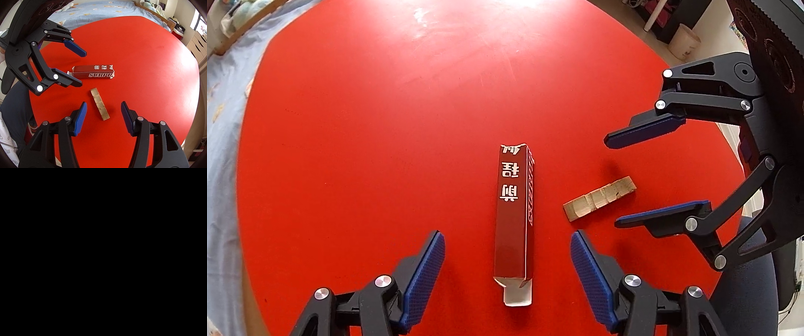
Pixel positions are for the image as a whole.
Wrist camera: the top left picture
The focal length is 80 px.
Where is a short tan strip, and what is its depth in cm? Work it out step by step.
Location: (100, 104)
Endpoints: (93, 88), (106, 119)
Span in pixels = sqrt((106 - 93)^2 + (119 - 88)^2) = 34 px
Physical span ≈ 5.9 cm
Depth = focal length * physical span / span in pixels = 80 * 5.9 / 34 = 13.9 cm
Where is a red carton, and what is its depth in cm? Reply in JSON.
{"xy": [94, 73], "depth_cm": 14.9}
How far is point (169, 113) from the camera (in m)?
0.121
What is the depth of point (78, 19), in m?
0.423
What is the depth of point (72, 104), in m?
0.136
